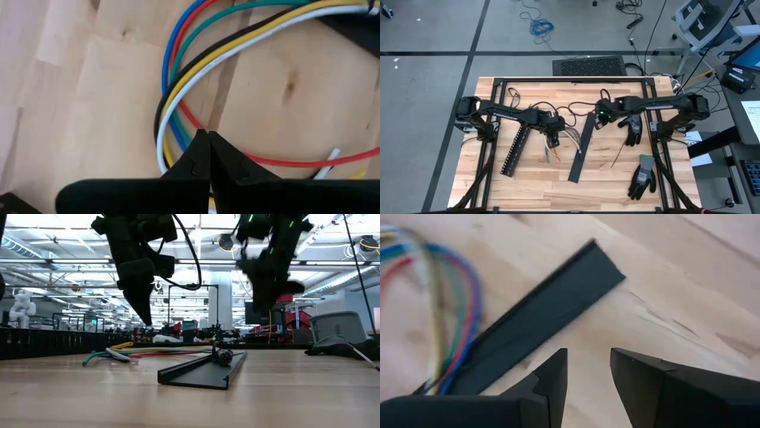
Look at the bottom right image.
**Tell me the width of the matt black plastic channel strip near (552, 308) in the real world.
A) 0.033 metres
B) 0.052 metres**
B

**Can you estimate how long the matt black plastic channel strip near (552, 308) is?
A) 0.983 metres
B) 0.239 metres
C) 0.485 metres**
B

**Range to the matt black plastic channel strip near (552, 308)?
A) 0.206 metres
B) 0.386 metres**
A

